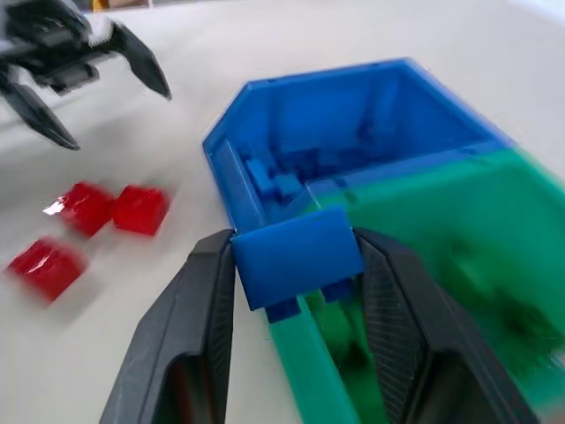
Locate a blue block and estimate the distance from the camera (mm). [297, 256], 92 mm
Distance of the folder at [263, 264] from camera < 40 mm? The camera can't see the folder from here.
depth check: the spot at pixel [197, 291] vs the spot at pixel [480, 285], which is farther The spot at pixel [480, 285] lies farther out.
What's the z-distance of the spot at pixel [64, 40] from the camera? Close to 247 mm.
